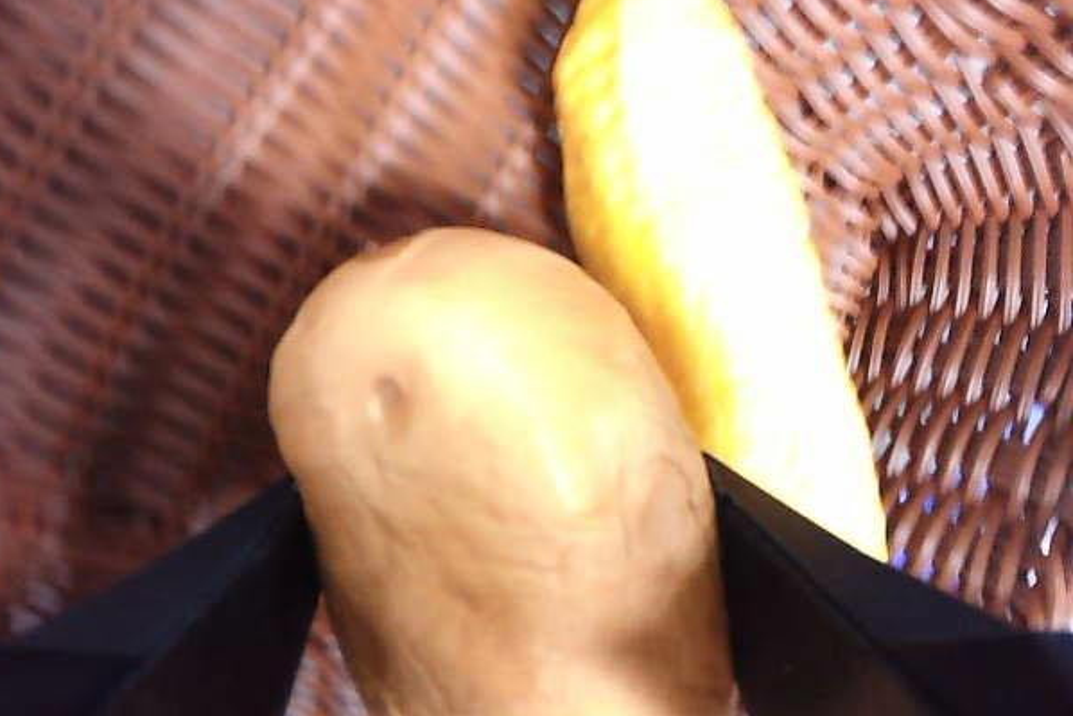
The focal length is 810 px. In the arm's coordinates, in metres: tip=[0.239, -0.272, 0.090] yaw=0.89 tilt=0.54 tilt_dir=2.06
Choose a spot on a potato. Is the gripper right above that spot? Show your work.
Potato: at (508, 480)
Where the gripper would land: (511, 481)
Gap right in the image ≈ -0.010 m
Gap up in the image ≈ 0.003 m
Image right, in the arm's axes = (cos(yaw), sin(yaw)) = (cos(0.89), sin(0.89)) = (0.629, 0.777)
Image up, in the arm's axes = (-sin(yaw), cos(yaw)) = (-0.777, 0.629)
Move = gap right · image right + gap up · image up = -0.010 · (0.629, 0.777) + 0.003 · (-0.777, 0.629) = (-0.009, -0.006) m
New position = tip + move = (0.239, -0.272) + (-0.009, -0.006) = (0.230, -0.278) m
Length of the move = √((-0.009)² + (-0.006)²) = 0.011 m
Lined up (within 0.02 m)? 0.011 < 0.02, so yes
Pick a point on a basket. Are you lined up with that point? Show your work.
Basket: at (160, 155)
Where the gripper would land: (511, 481)
Gap right in the image ≈ -0.060 m
Gap up in the image ≈ 0.058 m
Image right, in the arm's axes = (cos(yaw), sin(yaw)) = (cos(0.89), sin(0.89)) = (0.629, 0.777)
Image up, in the arm's axes = (-sin(yaw), cos(yaw)) = (-0.777, 0.629)
Move = gap right · image right + gap up · image up = -0.060 · (0.629, 0.777) + 0.058 · (-0.777, 0.629) = (-0.083, -0.010) m
New position = tip + move = (0.239, -0.272) + (-0.083, -0.010) = (0.156, -0.282) m
Length of the move = √((-0.083)² + (-0.010)²) = 0.084 m
Lined up (within 0.02 m)? 0.084 ≥ 0.02, so no
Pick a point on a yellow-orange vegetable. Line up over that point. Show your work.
Yellow-orange vegetable: at (715, 244)
Where the gripper would land: (511, 481)
Gap right in the image ≈ 0.036 m
Gap up in the image ≈ 0.040 m
Image right, in the arm's axes = (cos(yaw), sin(yaw)) = (cos(0.89), sin(0.89)) = (0.629, 0.777)
Image up, in the arm's axes = (-sin(yaw), cos(yaw)) = (-0.777, 0.629)
Move = gap right · image right + gap up · image up = 0.036 · (0.629, 0.777) + 0.040 · (-0.777, 0.629) = (-0.008, 0.053) m
New position = tip + move = (0.239, -0.272) + (-0.008, 0.053) = (0.231, -0.219) m
Length of the move = √((-0.008)² + 0.053²) = 0.054 m
Lined up before moving (within 0.02 m)? 0.054 ≥ 0.02, so no
